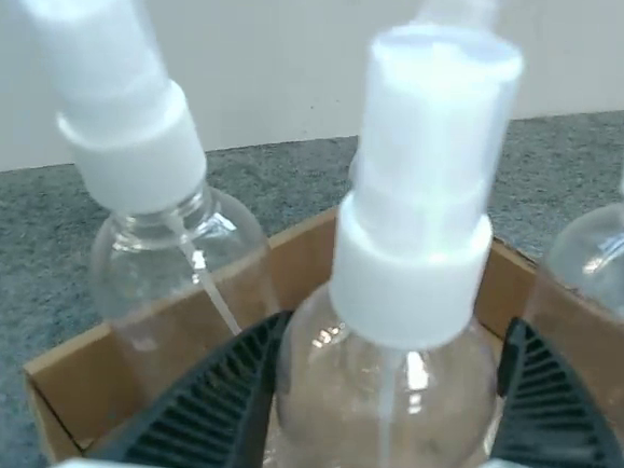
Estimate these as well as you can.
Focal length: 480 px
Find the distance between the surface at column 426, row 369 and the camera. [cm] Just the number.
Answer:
8.6
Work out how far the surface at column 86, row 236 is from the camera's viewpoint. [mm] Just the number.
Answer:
254
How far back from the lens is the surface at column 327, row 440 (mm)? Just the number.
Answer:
95
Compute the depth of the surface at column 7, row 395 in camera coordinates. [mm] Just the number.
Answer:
187
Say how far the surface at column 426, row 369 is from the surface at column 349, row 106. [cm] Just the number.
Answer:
24.4
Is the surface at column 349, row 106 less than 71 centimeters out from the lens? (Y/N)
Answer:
Y.
